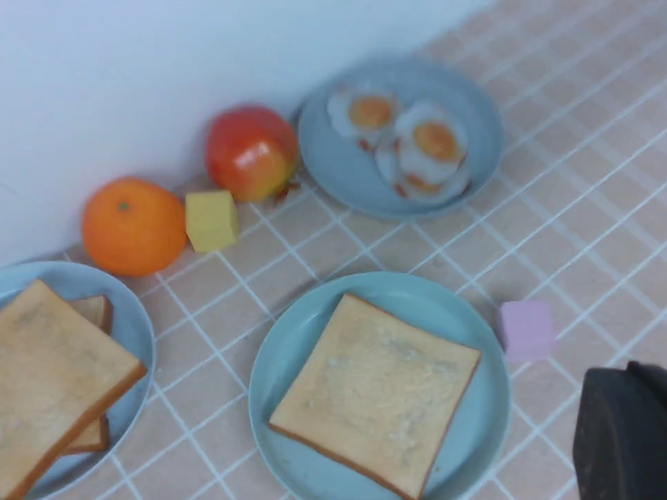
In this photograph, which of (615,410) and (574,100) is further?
(574,100)

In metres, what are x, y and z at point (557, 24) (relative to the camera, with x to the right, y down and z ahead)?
(0.253, -0.255, 0.699)

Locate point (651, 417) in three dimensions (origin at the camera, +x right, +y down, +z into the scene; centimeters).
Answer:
(4.9, 2.6, 9.3)

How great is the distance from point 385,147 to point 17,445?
1.191 ft

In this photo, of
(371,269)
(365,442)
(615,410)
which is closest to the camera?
(615,410)

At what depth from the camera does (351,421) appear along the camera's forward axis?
0.41 m

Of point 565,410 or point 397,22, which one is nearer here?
point 565,410

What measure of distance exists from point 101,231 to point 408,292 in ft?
0.78

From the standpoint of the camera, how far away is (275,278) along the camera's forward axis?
53.2 centimetres

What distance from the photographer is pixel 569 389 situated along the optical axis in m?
0.47

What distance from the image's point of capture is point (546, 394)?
464mm

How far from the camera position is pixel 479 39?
2.267ft

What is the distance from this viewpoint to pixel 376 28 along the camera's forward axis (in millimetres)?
605

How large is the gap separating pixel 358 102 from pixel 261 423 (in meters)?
0.31

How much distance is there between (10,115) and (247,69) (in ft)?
0.61

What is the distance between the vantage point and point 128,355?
44.5 cm

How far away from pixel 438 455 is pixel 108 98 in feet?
1.12

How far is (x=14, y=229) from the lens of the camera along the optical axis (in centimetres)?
49.6

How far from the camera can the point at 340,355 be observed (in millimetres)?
437

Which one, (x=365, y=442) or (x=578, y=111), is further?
(x=578, y=111)

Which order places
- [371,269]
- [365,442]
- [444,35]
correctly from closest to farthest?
1. [365,442]
2. [371,269]
3. [444,35]

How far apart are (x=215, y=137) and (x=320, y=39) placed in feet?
0.47

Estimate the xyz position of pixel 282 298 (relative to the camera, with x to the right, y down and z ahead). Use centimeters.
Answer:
(-4.2, 4.0, 52.1)
